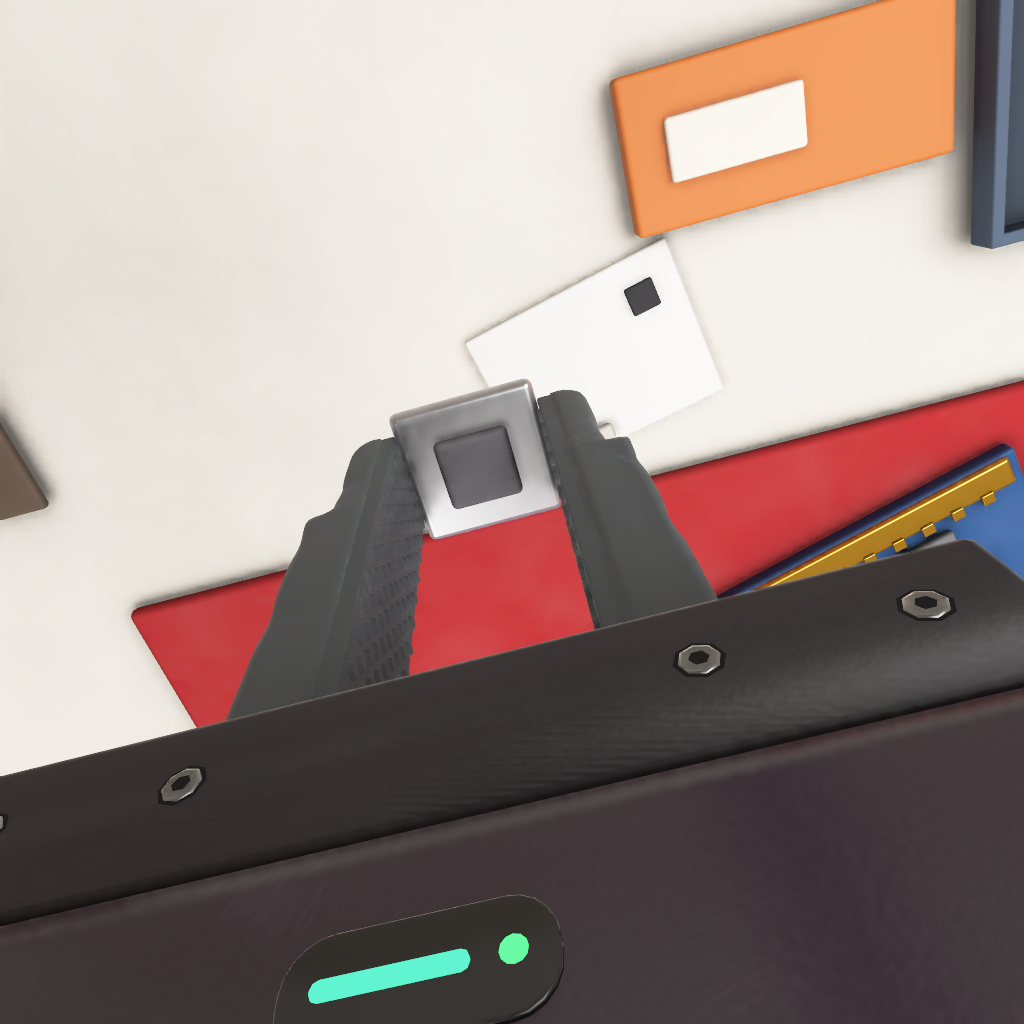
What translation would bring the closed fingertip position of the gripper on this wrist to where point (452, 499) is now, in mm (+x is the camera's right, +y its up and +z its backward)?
(-6, -10, 3)

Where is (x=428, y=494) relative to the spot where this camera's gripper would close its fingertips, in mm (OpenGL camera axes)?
(-12, -9, 1)

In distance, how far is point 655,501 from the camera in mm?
118

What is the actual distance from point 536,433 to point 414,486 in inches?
1.29

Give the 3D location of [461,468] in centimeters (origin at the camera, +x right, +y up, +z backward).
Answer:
(-1.2, 1.0, -17.8)

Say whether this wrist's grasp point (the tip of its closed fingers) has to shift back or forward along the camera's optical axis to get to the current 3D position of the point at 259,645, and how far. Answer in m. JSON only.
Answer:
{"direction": "back", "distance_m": 0.074}

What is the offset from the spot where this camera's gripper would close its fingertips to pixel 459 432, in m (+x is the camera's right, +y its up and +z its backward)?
(-0.004, 0.006, 0.008)

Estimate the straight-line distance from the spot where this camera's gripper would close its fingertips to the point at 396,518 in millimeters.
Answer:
34

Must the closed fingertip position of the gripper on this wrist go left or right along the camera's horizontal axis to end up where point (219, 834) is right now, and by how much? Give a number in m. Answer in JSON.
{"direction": "left", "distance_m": 0.017}

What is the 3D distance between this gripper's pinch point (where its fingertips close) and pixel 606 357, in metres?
0.146

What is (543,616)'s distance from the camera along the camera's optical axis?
0.364m

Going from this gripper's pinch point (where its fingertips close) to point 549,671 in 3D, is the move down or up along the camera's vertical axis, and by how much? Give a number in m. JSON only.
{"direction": "down", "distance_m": 0.028}

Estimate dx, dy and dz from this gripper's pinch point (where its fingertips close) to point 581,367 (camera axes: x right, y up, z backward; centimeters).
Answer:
(3.8, 4.8, -12.9)

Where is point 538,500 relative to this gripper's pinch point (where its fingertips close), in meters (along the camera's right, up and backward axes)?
(0.015, -0.010, -0.001)

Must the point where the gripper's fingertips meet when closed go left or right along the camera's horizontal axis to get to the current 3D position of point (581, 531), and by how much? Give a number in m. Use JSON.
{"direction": "right", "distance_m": 0.019}

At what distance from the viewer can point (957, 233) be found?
0.301m

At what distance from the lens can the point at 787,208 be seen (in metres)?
0.293

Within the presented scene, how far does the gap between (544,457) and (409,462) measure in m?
0.033

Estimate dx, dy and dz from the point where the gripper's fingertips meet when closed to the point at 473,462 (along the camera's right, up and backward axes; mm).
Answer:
(-1, -1, 7)

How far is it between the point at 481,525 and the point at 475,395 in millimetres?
34
